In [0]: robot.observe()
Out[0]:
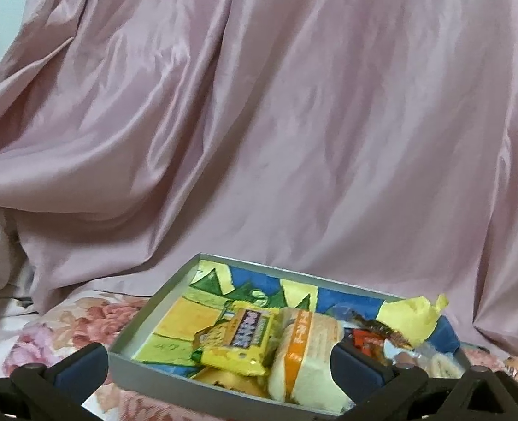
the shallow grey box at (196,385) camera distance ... 226 mm.
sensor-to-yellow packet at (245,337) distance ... 279 mm.
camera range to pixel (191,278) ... 453 mm.
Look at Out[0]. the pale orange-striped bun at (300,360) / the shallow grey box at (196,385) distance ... 80 mm.
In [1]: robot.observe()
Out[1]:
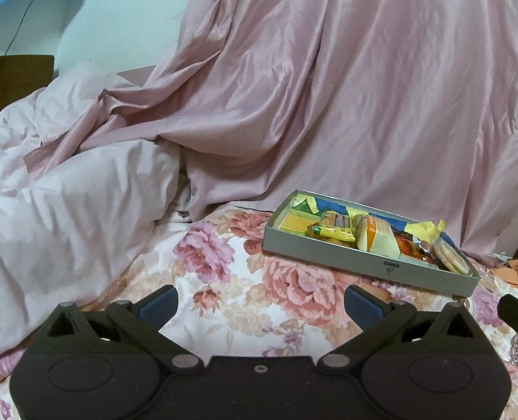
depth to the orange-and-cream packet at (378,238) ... 327 mm.
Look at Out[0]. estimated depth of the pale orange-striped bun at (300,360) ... 238 mm.
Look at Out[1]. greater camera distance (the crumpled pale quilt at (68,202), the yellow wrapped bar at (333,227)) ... The yellow wrapped bar.
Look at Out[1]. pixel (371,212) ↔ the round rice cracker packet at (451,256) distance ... 247 mm.
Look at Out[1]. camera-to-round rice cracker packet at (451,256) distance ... 306 mm.
